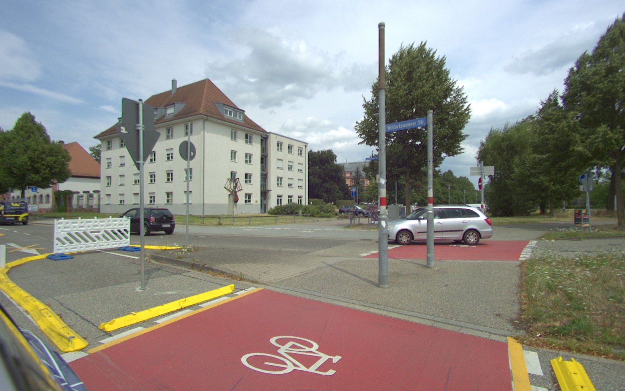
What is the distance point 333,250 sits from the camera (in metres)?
10.8

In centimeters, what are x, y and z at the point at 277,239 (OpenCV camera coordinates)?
(-134, 198, 1461)

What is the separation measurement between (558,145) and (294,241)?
17.2 m

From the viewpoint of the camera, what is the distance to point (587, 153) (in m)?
16.7

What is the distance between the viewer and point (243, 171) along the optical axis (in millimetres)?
44067

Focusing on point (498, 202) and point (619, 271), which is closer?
point (619, 271)

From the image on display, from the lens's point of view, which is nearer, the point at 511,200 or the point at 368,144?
the point at 368,144

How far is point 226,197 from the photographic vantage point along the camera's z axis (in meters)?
41.5

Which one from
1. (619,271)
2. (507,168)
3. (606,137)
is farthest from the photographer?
(507,168)

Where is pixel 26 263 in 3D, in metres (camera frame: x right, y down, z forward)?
(-7.46, 1.77, 8.63)

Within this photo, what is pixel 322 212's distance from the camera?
40.1 metres

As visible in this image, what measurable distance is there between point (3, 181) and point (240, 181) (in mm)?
24538

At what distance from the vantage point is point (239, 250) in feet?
35.0

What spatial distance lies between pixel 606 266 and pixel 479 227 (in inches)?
202

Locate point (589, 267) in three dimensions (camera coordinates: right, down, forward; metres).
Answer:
(5.75, 1.45, 6.64)

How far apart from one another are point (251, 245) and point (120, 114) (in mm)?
7563

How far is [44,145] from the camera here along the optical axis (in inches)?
1358

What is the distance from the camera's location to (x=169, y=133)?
137ft

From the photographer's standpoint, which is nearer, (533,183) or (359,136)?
(359,136)

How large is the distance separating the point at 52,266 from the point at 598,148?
76.7ft

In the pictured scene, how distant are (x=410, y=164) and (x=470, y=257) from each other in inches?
539

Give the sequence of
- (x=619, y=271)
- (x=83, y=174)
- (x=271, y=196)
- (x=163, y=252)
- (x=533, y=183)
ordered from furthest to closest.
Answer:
(x=83, y=174) → (x=271, y=196) → (x=533, y=183) → (x=163, y=252) → (x=619, y=271)

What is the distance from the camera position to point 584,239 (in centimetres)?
1439
